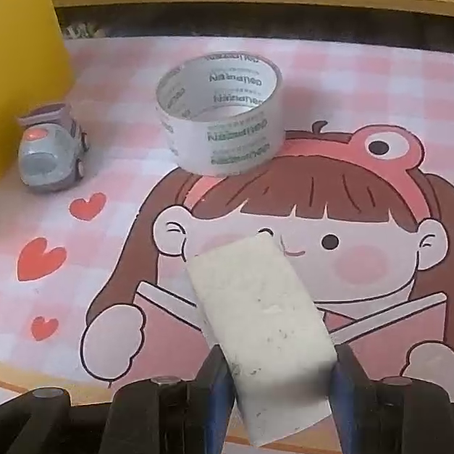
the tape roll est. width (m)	0.075
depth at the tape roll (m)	0.374
